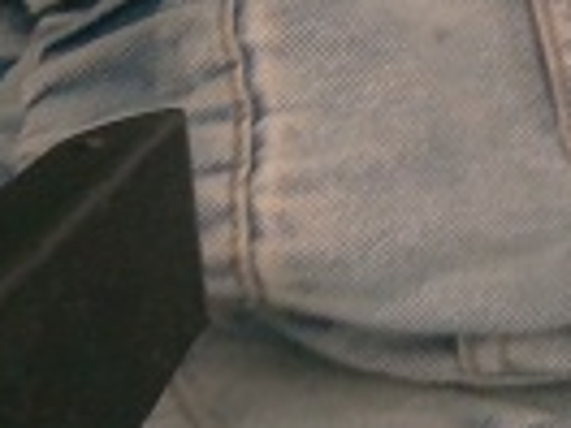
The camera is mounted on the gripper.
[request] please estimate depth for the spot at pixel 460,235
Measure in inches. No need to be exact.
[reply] It's about 6 inches away.
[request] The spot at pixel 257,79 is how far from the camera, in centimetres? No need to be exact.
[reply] Maybe 17 centimetres.
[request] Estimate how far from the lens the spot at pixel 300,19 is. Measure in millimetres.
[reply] Roughly 170 millimetres.
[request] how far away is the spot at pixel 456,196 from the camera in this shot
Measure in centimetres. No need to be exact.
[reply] The camera is 16 centimetres from the spot at pixel 456,196.
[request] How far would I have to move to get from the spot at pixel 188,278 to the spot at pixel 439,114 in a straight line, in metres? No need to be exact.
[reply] Approximately 0.08 metres.
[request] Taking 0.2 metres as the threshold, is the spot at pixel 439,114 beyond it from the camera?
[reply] no
